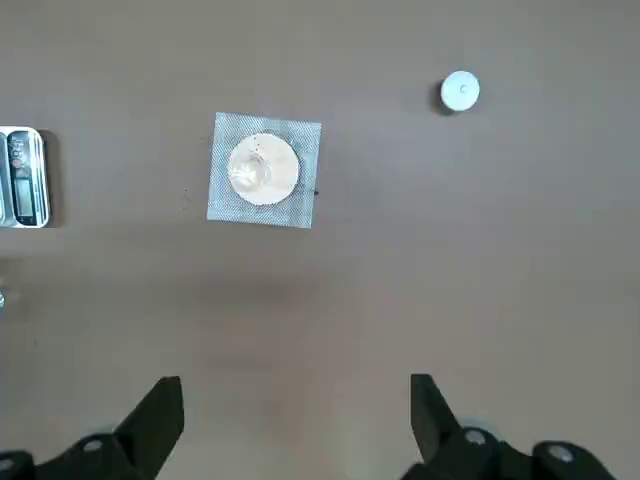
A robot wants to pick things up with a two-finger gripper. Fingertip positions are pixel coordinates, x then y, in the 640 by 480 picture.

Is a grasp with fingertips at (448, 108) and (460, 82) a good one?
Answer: No

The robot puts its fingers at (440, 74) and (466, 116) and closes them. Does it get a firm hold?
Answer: Yes

